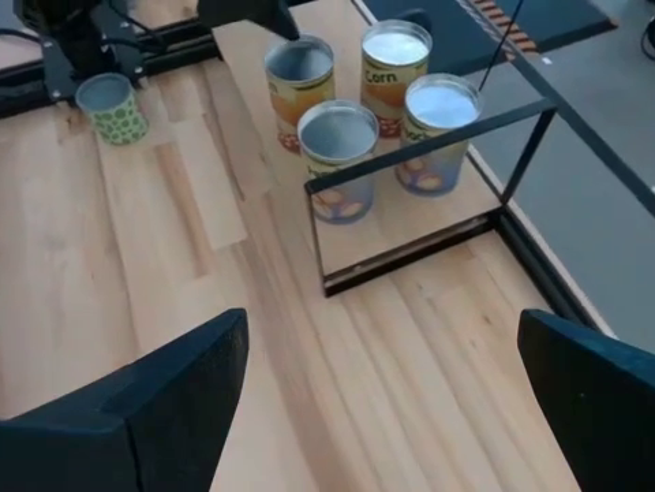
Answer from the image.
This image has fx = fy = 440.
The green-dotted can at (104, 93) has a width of 5.8 cm.
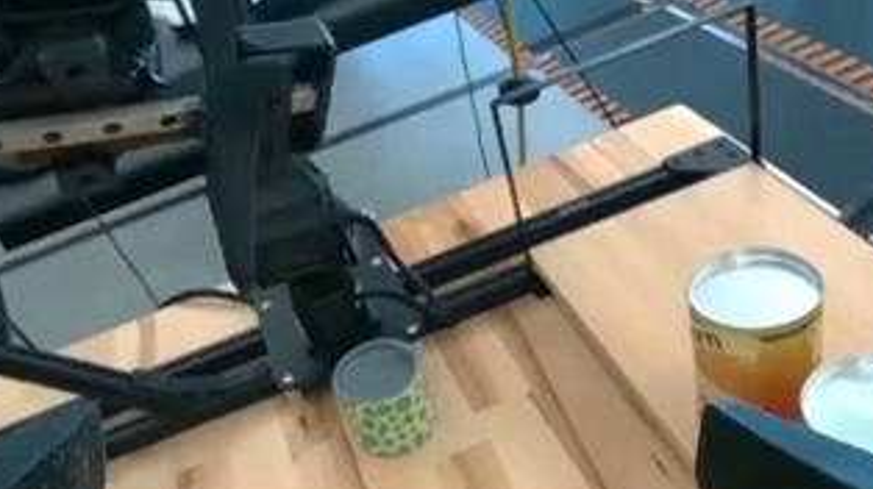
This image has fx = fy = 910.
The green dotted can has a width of 5.9 cm.
